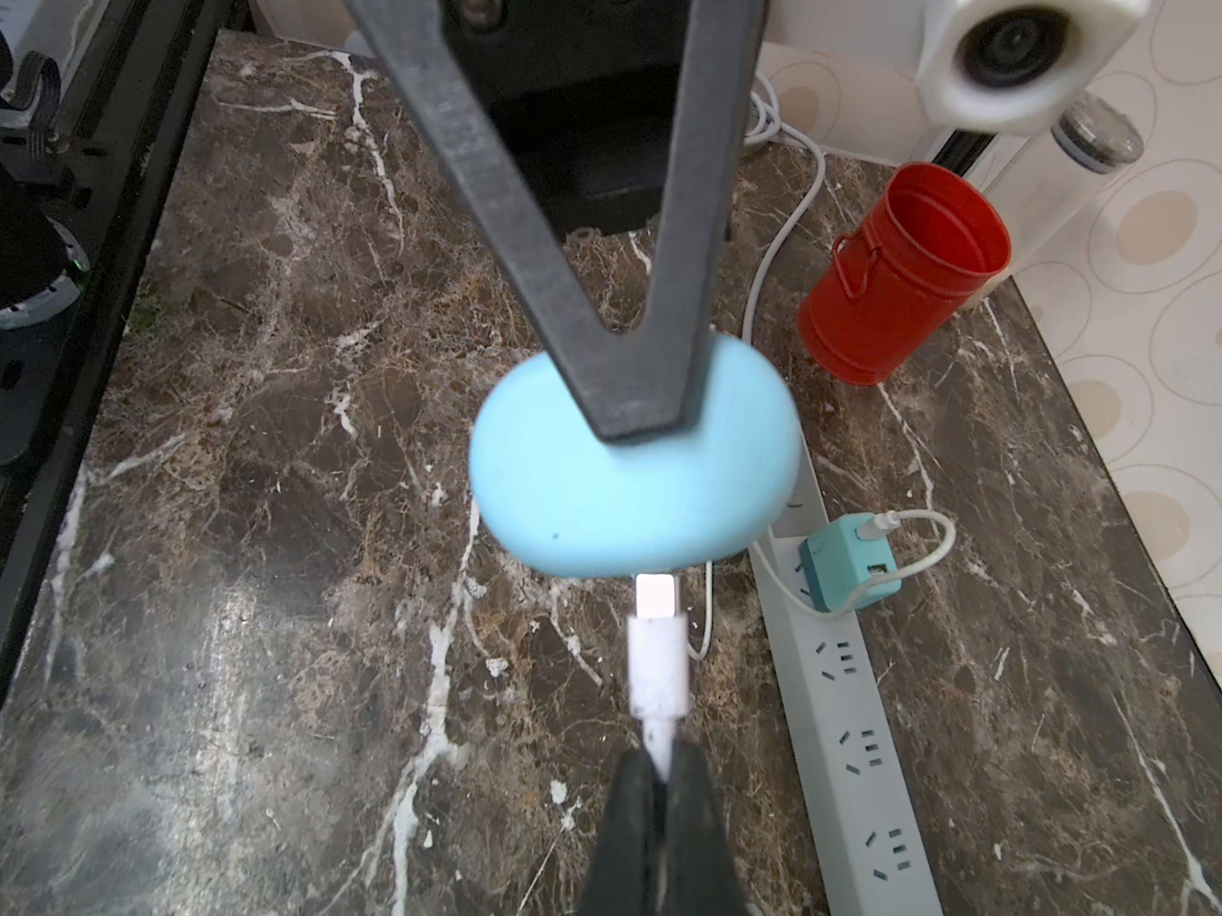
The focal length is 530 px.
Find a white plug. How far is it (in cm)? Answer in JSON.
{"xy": [658, 626], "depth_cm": 9.7}
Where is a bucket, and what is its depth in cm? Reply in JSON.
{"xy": [880, 259], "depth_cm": 34.3}
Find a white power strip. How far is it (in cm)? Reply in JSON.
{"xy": [880, 890], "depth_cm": 24.8}
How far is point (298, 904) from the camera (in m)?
0.214
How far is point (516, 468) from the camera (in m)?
0.088
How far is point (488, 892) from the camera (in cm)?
23.2
